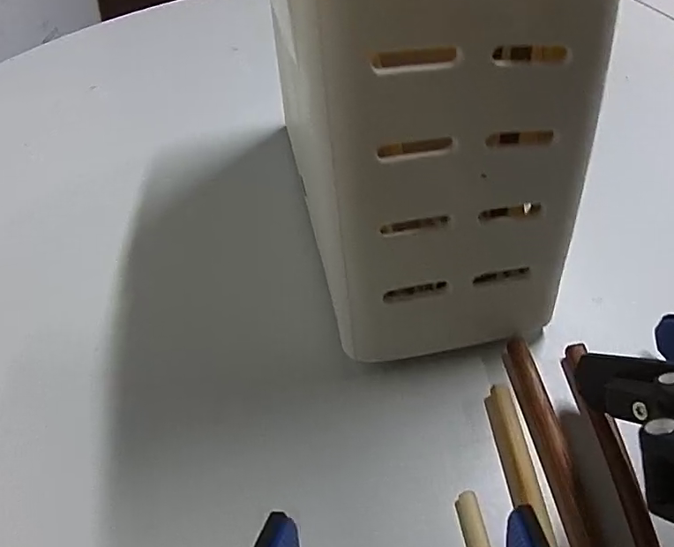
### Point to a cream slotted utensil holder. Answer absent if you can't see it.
(459,95)

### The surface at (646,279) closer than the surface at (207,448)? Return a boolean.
False

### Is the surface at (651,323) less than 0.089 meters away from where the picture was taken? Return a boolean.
False

